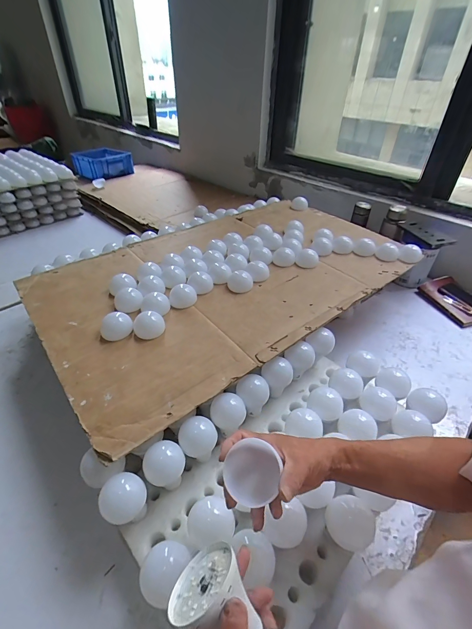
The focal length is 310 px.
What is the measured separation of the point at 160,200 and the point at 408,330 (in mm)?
1266

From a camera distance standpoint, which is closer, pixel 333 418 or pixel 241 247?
pixel 333 418

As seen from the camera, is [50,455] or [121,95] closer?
[50,455]

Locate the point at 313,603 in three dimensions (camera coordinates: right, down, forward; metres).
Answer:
(0.107, 0.400, 0.429)

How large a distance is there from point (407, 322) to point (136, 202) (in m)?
1.318

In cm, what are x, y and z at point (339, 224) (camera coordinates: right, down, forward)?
(37.4, -32.4, 111.5)

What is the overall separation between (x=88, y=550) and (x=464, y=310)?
120.1cm

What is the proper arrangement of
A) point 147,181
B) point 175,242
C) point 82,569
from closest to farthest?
point 82,569 < point 175,242 < point 147,181

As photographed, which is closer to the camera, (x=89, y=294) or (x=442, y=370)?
(x=89, y=294)

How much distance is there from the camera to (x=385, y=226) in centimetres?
116.4

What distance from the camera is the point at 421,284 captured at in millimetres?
1148

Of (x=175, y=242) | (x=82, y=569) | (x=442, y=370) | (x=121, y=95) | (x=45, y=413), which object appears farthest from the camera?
(x=121, y=95)

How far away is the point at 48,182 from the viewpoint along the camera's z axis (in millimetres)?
1459

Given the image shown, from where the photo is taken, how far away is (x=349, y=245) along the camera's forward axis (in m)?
0.963

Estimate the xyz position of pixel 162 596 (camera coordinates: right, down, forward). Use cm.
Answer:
(-8.8, 34.1, 37.4)

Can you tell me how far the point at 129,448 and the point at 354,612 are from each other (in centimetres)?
35.0

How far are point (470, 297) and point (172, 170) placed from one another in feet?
5.720

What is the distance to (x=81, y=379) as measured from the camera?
22.54 inches

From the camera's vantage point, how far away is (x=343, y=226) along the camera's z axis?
111.1cm

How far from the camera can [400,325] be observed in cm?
99.3

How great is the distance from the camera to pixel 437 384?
81.5cm

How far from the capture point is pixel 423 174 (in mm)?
1164

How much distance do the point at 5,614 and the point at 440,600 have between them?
0.594m
